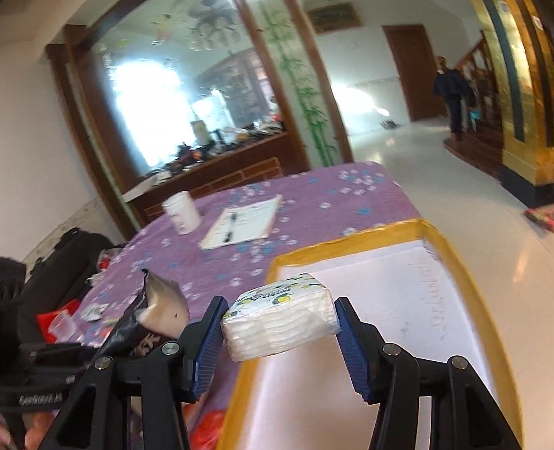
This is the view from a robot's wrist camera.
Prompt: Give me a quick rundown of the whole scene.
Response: A gripper is holding a plastic-wrapped tissue pack over a table with a purple floral cloth, with a yellow-edged white tray below. A white cup, a pen on paper and other clutter are also on the table. Behind it is a bright room with a big mirror, and a person standing near some stairs.

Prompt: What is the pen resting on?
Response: The pen is on the white paper.

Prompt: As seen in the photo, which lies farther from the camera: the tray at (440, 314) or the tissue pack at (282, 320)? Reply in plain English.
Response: My answer is the tray.

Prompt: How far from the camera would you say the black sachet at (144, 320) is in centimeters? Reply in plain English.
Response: About 14.2 cm.

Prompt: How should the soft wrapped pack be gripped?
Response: Gently, without crushing it

